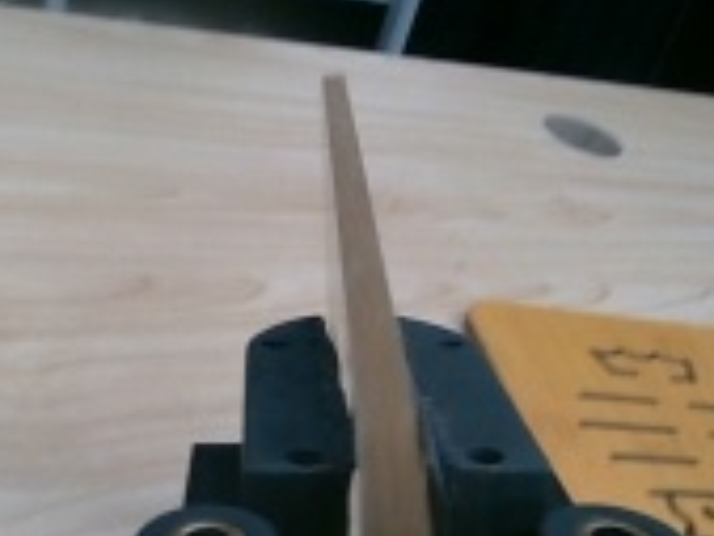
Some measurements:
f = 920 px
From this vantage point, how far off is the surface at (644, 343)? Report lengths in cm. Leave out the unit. 37.5
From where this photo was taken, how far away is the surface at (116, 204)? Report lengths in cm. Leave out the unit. 35.3
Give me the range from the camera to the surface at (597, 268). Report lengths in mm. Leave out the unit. 435
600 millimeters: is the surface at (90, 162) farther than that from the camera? nope
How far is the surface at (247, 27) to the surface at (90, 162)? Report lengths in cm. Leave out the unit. 172.0
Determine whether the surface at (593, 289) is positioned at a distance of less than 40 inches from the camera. yep
